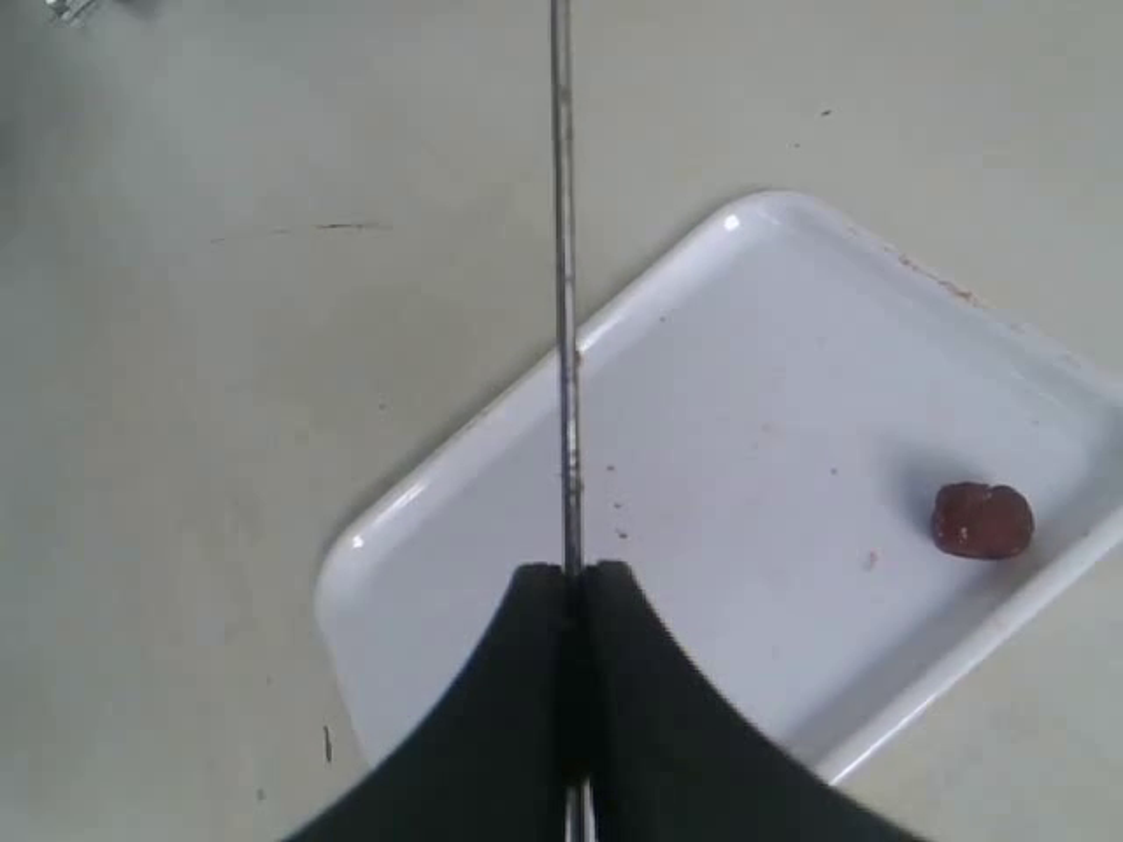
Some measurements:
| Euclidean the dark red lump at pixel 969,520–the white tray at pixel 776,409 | 84 millimeters |
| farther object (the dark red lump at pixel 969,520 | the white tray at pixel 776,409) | the white tray |
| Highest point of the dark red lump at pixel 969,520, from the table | 23 millimeters |
